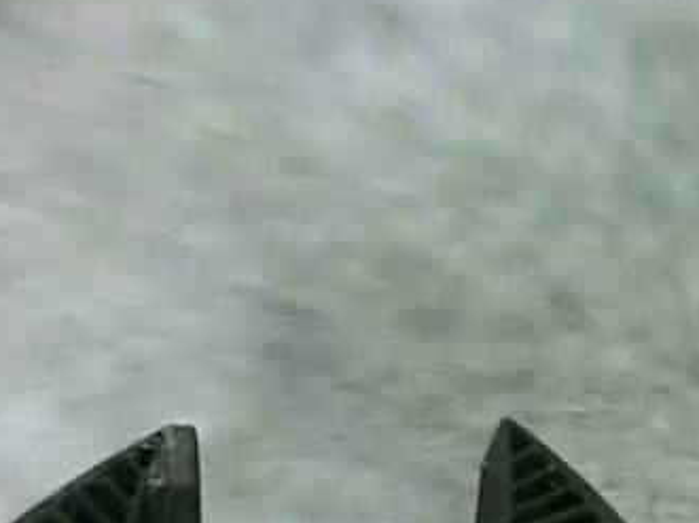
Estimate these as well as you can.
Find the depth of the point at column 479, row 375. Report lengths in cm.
14.3 cm
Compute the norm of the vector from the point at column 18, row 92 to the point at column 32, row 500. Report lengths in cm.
6.2 cm
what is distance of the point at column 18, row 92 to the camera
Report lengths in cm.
12.2 cm
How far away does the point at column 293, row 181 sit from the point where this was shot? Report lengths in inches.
5.1 in
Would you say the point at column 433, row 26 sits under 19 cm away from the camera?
yes
